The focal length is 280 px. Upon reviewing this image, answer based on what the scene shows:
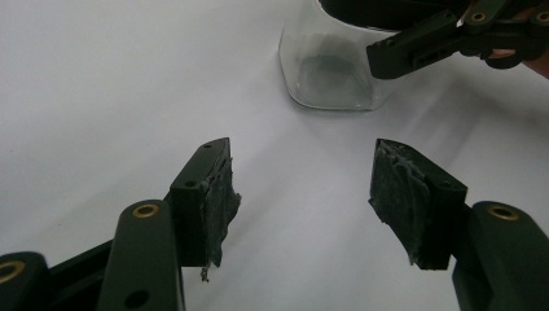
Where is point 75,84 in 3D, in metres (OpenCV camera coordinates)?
(-0.116, -0.041, 0.162)

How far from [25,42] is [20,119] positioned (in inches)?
2.29

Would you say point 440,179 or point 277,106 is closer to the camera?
point 440,179

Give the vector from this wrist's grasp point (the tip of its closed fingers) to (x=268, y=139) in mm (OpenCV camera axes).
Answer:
(-14, -12, 62)

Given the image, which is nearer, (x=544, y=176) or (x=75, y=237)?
(x=75, y=237)

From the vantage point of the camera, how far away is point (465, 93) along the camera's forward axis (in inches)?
9.52

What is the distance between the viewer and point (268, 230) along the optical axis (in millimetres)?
146

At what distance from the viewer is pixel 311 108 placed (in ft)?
0.636

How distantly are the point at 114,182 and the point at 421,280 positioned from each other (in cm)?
16.9

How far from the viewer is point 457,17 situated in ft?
0.504

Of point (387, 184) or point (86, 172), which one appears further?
point (86, 172)

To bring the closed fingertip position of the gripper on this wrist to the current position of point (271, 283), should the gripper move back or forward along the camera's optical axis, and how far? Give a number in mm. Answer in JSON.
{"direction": "forward", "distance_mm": 22}

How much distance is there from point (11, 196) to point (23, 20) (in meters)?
0.121

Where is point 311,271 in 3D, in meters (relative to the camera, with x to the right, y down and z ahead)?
(0.018, 0.058, 0.141)

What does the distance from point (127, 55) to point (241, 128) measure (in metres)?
0.090

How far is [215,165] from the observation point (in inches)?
3.19

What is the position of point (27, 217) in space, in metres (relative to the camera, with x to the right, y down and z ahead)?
(-0.111, 0.027, 0.125)

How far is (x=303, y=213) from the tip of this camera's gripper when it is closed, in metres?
0.053

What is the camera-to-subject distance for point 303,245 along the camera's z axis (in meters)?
0.146

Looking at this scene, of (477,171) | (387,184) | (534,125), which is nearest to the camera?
(387,184)

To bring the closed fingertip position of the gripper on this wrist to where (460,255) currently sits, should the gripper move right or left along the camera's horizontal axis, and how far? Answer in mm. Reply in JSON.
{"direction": "right", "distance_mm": 37}

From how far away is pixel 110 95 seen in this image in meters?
0.164

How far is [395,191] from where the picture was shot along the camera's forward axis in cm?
8.8

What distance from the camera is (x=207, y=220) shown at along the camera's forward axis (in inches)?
2.82

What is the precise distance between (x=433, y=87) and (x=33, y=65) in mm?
284

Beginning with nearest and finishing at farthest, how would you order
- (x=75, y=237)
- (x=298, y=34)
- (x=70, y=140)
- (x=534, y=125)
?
(x=75, y=237)
(x=70, y=140)
(x=298, y=34)
(x=534, y=125)

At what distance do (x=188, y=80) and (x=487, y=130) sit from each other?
0.764 ft
